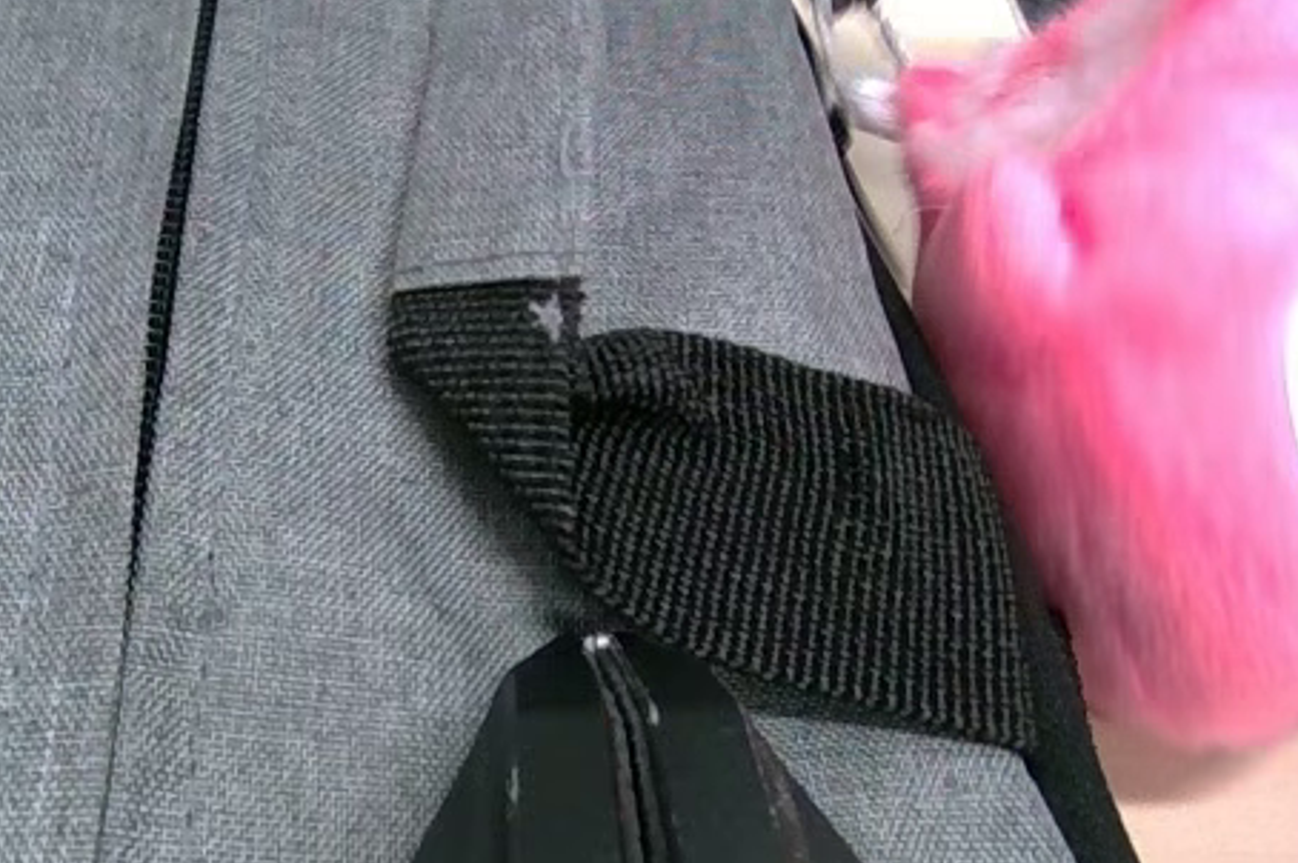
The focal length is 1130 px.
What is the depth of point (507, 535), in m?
0.10
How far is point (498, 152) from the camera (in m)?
0.12
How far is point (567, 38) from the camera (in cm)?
12.9
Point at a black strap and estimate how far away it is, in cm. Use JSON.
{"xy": [776, 521], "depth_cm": 10.5}
